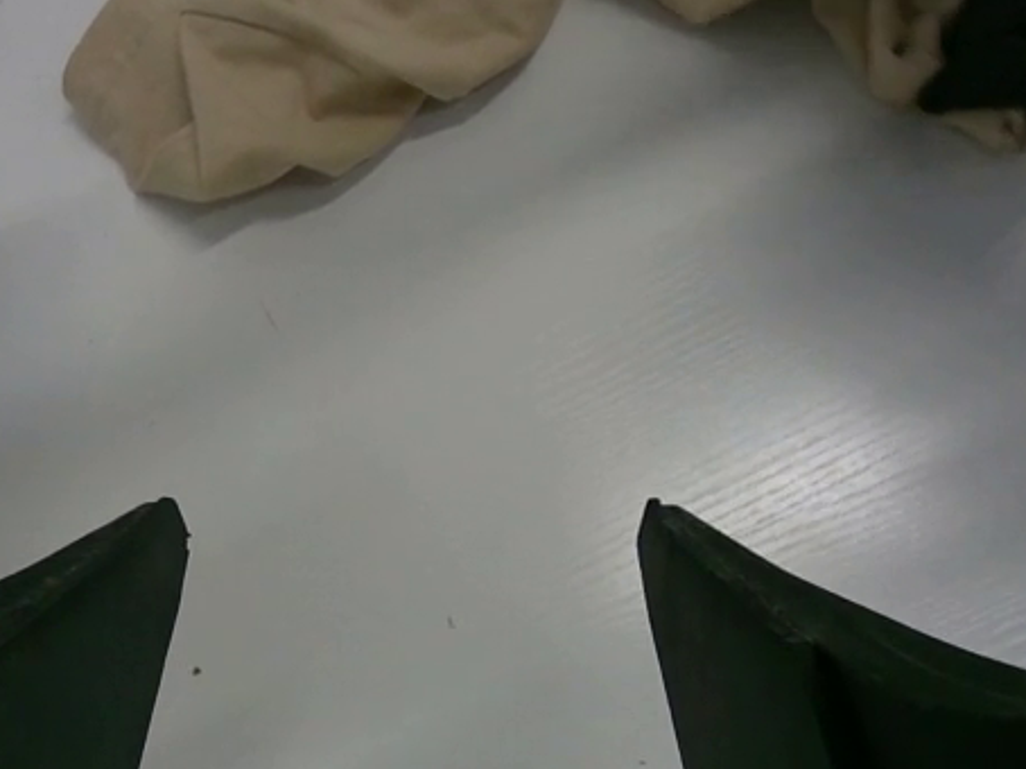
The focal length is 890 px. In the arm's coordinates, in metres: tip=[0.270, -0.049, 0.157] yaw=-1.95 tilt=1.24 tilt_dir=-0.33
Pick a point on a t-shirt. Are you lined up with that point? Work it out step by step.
T-shirt: pixel (376, 5)
Going straight down, the gripper lands at: (493, 633)
Offset right in the picture: about -0.036 m
Offset up in the picture: about 0.236 m
Picture right, in the arm's axes = (cos(yaw), sin(yaw)) = (cos(-1.95), sin(-1.95)) = (-0.370, -0.929)
Picture up, in the arm's axes = (-sin(yaw), cos(yaw)) = (0.929, -0.370)
Move = offset right * picture right + offset up * picture up = -0.036 * (-0.370, -0.929) + 0.236 * (0.929, -0.370) = (0.233, -0.054) m
Target = tip + move = (0.270, -0.049) + (0.233, -0.054) = (0.503, -0.103) m
Distance to move = sqrt(0.233^2 + (-0.054)^2) = 0.239 m
Lined up (within 0.02 m)? 0.239 >= 0.02, so no
